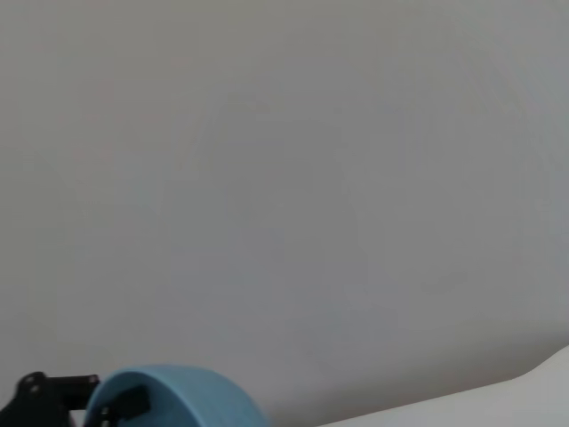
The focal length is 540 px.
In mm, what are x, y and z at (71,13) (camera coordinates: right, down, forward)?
(-168, -155, 418)

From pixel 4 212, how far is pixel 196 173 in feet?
0.722

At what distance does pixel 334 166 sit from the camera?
1.418 feet

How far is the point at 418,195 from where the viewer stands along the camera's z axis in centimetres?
42.6

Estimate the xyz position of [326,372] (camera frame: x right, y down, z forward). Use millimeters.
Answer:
(36, 159, 545)

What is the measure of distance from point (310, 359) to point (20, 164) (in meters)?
0.337

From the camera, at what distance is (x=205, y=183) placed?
471 mm

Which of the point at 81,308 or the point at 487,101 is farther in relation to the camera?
the point at 81,308

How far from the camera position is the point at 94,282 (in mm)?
565

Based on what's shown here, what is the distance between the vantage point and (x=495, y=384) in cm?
47.3

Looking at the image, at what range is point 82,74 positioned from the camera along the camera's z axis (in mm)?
445

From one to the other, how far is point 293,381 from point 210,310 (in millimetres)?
116

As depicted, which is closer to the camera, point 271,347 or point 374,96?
point 374,96

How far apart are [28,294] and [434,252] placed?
436mm

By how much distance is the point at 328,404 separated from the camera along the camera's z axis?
1.853 feet

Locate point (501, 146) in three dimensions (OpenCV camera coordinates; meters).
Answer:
(0.151, -0.049, 0.387)

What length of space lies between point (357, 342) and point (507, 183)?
209mm

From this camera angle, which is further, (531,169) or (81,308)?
(81,308)

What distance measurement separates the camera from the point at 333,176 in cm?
43.7

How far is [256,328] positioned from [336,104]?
0.249m

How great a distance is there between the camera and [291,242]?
1.573 ft
